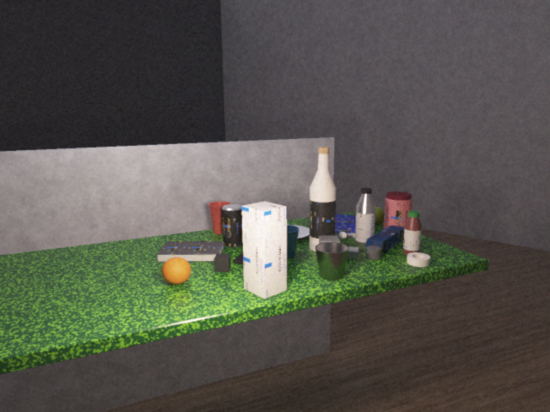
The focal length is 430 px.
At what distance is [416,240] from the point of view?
46.96 inches

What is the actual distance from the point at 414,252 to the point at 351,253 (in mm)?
174

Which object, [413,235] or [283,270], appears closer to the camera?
[283,270]

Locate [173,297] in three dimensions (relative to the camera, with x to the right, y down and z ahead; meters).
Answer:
(-0.229, 0.206, 0.957)

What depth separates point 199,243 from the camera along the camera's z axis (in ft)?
4.15

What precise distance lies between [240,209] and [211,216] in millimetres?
183

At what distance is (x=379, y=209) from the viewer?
1492 millimetres

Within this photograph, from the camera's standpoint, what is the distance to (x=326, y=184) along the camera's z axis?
3.938 feet

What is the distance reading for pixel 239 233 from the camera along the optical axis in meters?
1.28

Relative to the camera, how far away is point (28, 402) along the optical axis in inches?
62.74

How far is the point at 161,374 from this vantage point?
178.2 centimetres

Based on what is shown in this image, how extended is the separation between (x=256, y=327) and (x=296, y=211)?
55.5cm

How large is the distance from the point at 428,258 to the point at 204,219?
909 millimetres

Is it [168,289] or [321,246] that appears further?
[321,246]

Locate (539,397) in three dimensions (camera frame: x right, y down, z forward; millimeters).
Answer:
(1100, 800, 1765)

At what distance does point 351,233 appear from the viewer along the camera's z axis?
53.97 inches
